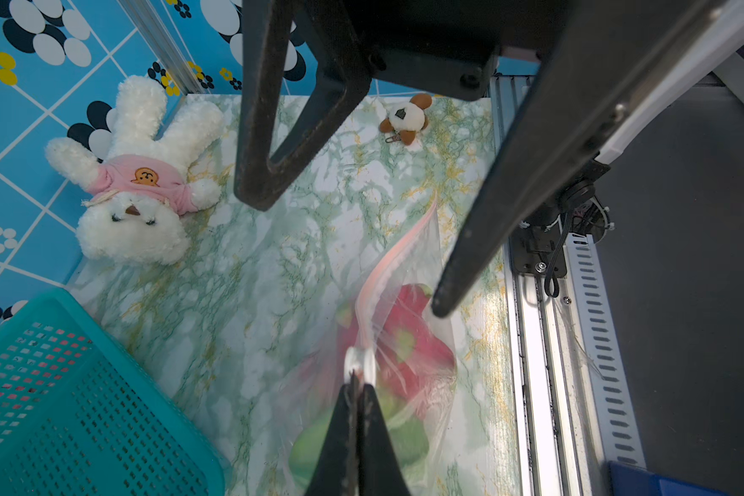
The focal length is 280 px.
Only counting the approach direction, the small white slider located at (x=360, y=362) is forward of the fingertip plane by 10 millimeters.
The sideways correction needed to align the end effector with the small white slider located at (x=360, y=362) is 3 millimeters right.
